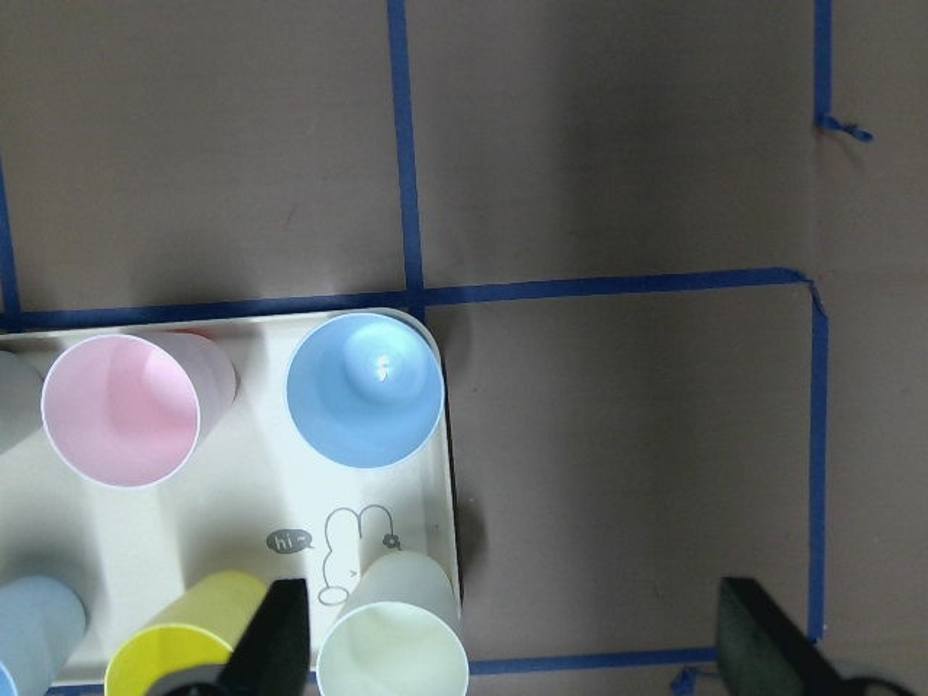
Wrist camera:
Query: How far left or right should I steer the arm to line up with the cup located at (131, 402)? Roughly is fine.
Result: Left: 20 cm
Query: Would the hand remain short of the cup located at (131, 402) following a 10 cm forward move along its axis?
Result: Yes
